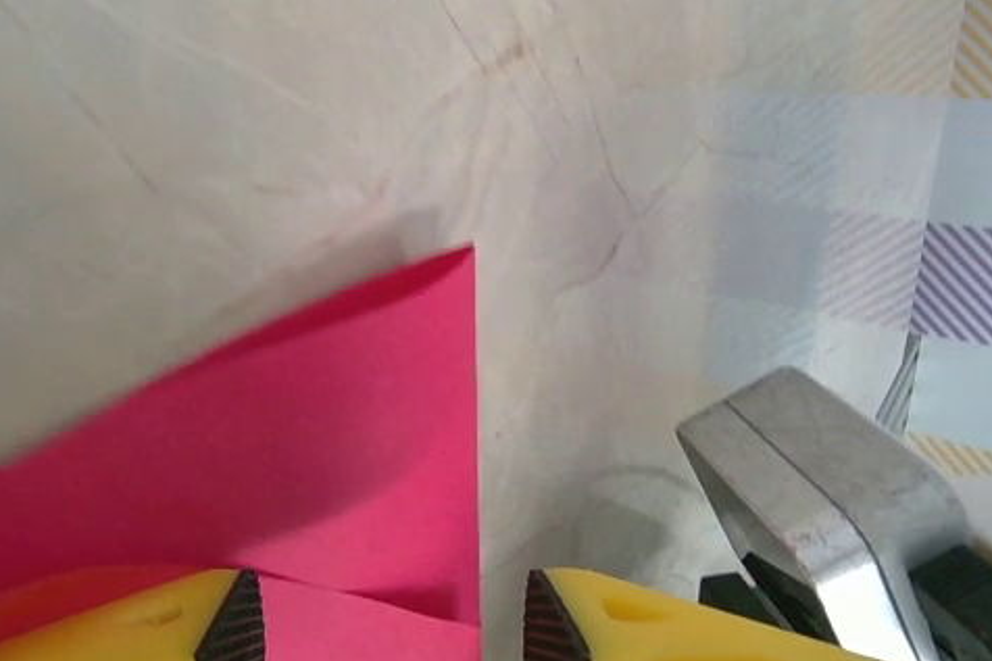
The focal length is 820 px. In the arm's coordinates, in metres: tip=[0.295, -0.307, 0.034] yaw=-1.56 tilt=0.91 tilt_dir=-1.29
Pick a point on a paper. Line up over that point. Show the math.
Paper: at (305, 455)
Where the gripper would land: (305, 569)
Gap right in the picture ≈ 0.001 m
Gap up in the picture ≈ 0.015 m
Picture right, in the arm's axes = (cos(yaw), sin(yaw)) = (cos(-1.56), sin(-1.56)) = (0.011, -1.000)
Picture up, in the arm's axes = (-sin(yaw), cos(yaw)) = (1.000, 0.011)
Move = gap right × picture right + gap up × picture up = 0.001 × (0.011, -1.000) + 0.015 × (1.000, 0.011) = (0.015, -0.001) m
Goal = tip + move = (0.295, -0.307) + (0.015, -0.001) = (0.310, -0.308) m
Length of the move = √(0.015² + (-0.001)²) = 0.015 m
Already lined up (within 0.02 m)? 0.015 < 0.02, so yes
